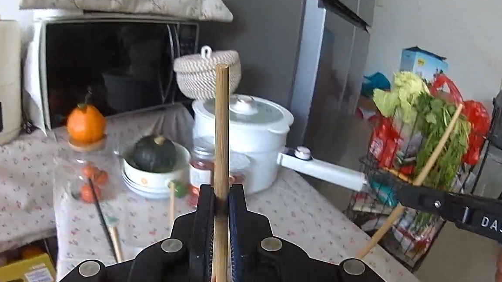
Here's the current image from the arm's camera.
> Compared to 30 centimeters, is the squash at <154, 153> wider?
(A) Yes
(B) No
(B)
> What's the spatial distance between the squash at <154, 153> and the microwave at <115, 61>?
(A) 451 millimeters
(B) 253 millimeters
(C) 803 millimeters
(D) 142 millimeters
(B)
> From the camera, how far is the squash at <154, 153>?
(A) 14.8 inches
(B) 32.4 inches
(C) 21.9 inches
(C)
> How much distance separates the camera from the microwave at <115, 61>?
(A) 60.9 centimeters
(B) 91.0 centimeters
(A)
